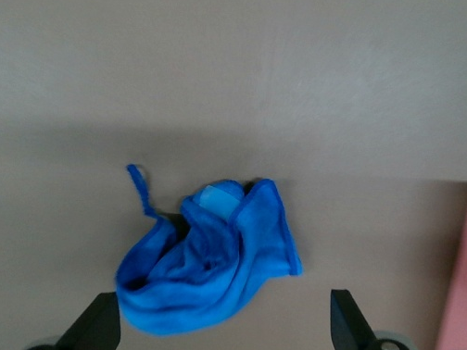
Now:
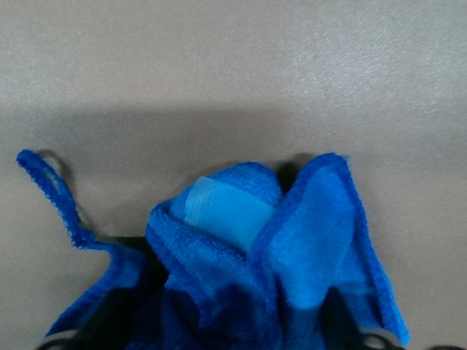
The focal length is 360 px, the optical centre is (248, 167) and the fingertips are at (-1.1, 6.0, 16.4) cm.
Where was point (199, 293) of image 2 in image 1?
[203, 237]
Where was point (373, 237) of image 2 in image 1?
[288, 220]
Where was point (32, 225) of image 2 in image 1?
[125, 202]
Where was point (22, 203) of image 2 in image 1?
[123, 190]
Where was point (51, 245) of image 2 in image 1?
[132, 213]
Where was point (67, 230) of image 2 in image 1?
[142, 205]
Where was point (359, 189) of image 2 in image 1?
[283, 196]
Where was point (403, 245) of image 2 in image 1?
[304, 227]
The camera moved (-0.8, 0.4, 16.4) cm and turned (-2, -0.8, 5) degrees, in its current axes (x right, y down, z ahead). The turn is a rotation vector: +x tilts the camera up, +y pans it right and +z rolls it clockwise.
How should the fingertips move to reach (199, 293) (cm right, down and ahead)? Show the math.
Same point in image 1: (203, 237)
Lens distortion: small
With the camera's turn undone = (203, 237) rotated by (2, 0.8, -5) degrees = (214, 227)
Disparity in y = 227 - 293 = -66 px
Pixels from centre = 227 - 167 = 60 px
Depth = (focal length × move down - pixels from centre × move ahead) / disparity = (360 × 0.4 - 60 × 16.4) / (-66) = (144 - 984) / (-66) = -840 / (-66) = 12.7 cm
Right of the camera = (x - centre x) × depth / focal length = (199 - 248) × 12.7 / 360 = -1.7 cm
Down from the camera = (y - centre y) × depth / focal length = (293 - 167) × 12.7 / 360 = 4.4 cm
From the fingertips = (right, down, depth) - fingertips = (-1.7, 4.4, 12.7) - (-1.1, 6.0, 16.4) = (-0.6, -1.6, -3.7) cm
Would the fingertips close on that exact spot? no
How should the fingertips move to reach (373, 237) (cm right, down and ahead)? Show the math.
Same point in image 1: (288, 220)
Lens distortion: small
With the camera's turn undone = (288, 220) rotated by (2, 0.8, -5) degrees = (297, 203)
Disparity in x = 297 - 373 = -76 px
Pixels from centre = 297 - 248 = 49 px
Depth = (focal length × move right - pixels from centre × move ahead) / disparity = (360 × (-0.8) - 49 × 16.4) / (-76) = (-288 - 803.6) / (-76) = -1091.6 / (-76) = 14.4 cm
Right of the camera = (x - centre x) × depth / focal length = (373 - 248) × 14.4 / 360 = 5.0 cm
Down from the camera = (y - centre y) × depth / focal length = (237 - 167) × 14.4 / 360 = 2.8 cm
From the fingertips = (right, down, depth) - fingertips = (5.0, 2.8, 14.4) - (-1.1, 6.0, 16.4) = (6.1, -3.2, -2.0) cm
Would the fingertips close on that exact spot? no
